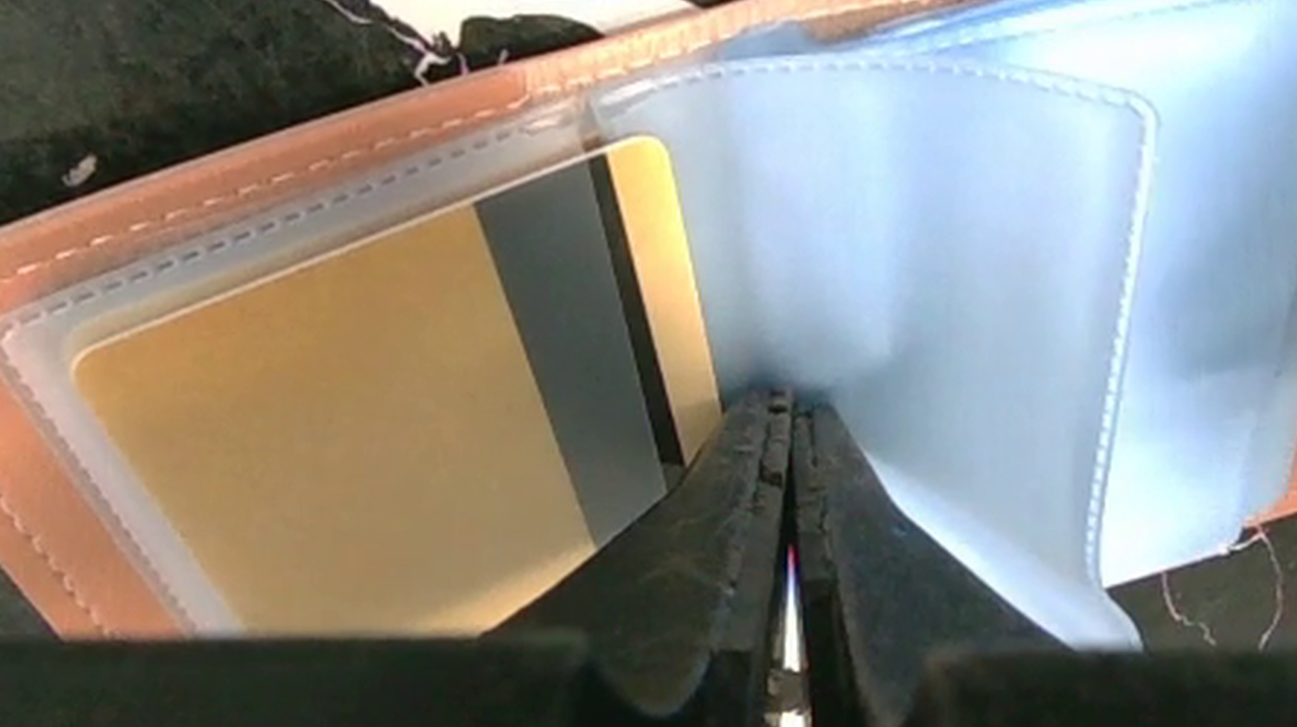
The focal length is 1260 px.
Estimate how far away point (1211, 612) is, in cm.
22.4
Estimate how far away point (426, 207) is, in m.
0.12
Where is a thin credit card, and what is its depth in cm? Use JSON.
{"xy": [405, 420], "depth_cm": 12.6}
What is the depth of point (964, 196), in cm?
13.4
